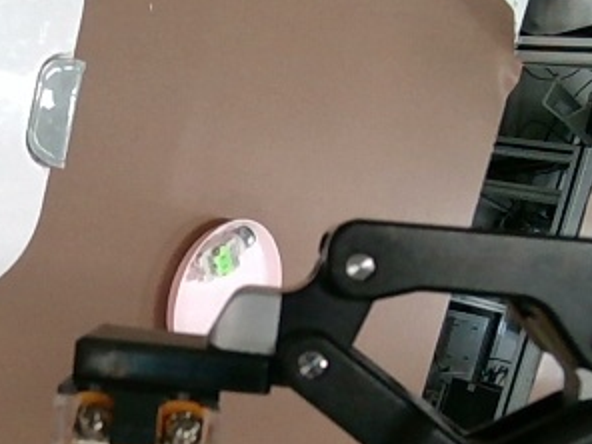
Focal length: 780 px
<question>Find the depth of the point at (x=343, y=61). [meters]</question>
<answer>The depth is 0.965 meters.</answer>
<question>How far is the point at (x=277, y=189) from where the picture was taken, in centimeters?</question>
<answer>Roughly 90.3 centimeters from the viewpoint.</answer>
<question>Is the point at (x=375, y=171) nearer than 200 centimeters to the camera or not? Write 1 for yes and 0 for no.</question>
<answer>1</answer>
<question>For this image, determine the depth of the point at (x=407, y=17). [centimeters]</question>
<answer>It's roughly 107.0 centimeters from the lens.</answer>
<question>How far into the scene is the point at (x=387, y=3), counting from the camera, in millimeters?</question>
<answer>Maybe 1021 millimeters.</answer>
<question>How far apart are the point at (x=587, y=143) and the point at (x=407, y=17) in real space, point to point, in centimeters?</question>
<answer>Looks like 104.0 centimeters.</answer>
